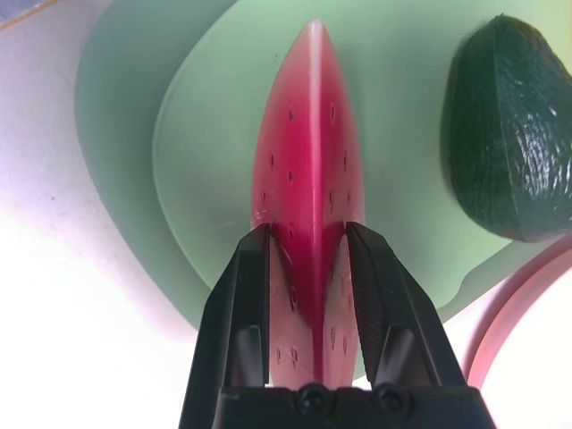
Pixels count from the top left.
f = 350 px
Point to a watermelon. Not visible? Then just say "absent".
(307, 178)

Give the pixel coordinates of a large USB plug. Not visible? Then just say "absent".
absent

